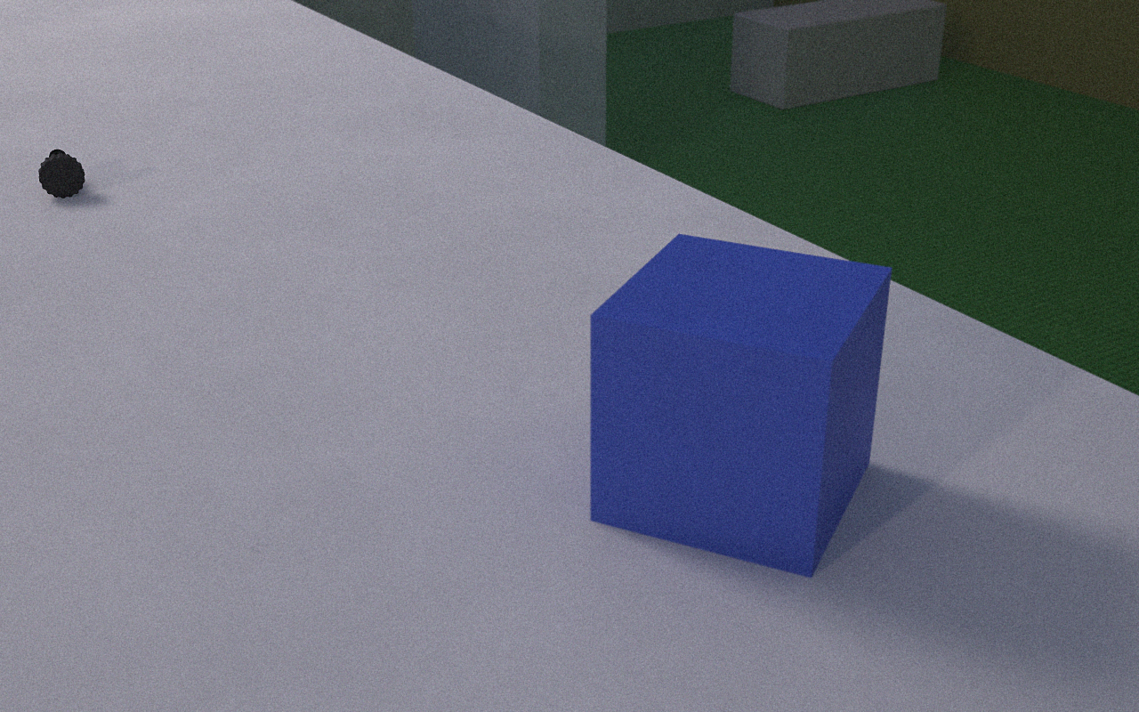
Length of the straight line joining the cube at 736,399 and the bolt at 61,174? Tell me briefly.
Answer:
They're about 28.7 centimetres apart.
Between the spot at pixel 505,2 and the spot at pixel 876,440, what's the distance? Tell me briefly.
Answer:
Roughly 238.2 centimetres in a straight line.
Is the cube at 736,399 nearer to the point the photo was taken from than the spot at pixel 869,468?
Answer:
Yes
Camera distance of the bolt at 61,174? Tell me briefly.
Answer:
Its depth is about 42.5 centimetres.
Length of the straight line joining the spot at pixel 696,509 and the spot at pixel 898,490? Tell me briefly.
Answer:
Just about 4.9 centimetres.
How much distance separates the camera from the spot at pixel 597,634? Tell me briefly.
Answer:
Looks like 22.4 centimetres.
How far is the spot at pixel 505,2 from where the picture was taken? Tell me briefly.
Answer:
Maybe 254.5 centimetres.
